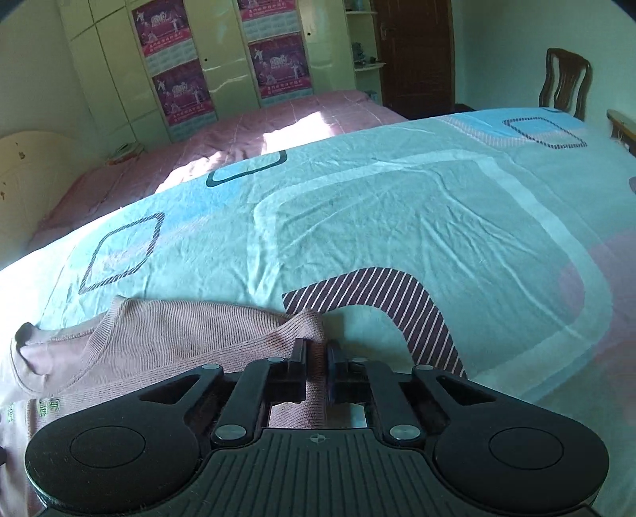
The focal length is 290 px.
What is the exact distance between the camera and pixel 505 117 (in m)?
0.332

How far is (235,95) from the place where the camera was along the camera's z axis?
6.062 ft

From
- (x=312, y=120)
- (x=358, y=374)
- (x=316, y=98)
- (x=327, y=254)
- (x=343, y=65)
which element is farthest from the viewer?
(x=343, y=65)

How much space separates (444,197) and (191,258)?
222 millimetres

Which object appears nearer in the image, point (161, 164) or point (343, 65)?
point (161, 164)

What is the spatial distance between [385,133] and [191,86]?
2.087 meters

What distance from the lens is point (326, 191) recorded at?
26.5 cm

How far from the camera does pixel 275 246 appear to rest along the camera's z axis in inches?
8.82

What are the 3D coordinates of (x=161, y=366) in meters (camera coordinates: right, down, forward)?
(-0.100, 0.059, 0.166)

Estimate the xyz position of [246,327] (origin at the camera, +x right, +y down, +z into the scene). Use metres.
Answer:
(-0.042, 0.032, 0.173)

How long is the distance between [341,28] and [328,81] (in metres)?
0.456

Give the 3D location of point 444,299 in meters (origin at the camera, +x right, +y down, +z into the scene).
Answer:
(0.075, 0.015, 0.165)

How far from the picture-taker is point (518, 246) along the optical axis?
178mm

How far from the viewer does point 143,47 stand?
1.390 metres

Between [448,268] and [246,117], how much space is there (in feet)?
5.210

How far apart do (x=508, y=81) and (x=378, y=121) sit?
1.929 meters

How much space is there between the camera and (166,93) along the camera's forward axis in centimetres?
170.8

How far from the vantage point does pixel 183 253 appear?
24.7 cm

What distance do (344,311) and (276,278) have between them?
5.5 centimetres

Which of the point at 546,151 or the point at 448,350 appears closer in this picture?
the point at 448,350

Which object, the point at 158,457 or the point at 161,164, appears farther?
the point at 161,164

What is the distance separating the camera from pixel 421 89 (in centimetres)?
240.5

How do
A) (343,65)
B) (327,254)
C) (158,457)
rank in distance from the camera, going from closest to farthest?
(158,457)
(327,254)
(343,65)
